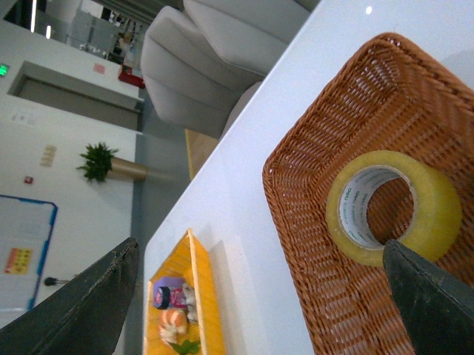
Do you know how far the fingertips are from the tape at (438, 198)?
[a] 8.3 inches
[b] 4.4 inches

a

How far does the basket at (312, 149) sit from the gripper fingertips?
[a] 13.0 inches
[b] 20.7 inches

a

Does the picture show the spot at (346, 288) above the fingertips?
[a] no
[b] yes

a

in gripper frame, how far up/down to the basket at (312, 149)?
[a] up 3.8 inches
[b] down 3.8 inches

b

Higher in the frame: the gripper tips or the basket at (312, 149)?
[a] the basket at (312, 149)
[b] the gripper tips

a

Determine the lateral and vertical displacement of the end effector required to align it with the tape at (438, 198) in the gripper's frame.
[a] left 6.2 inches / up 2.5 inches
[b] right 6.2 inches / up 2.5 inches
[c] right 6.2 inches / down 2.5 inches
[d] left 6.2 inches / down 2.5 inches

c

